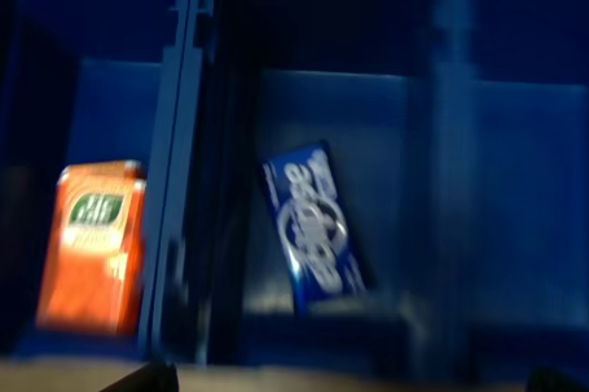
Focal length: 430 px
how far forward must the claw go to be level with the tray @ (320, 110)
16.2 cm in the pointing direction.
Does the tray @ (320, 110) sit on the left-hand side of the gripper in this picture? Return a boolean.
True
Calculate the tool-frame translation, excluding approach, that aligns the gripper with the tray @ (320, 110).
Shift 2.3 cm to the left and 2.5 cm up.
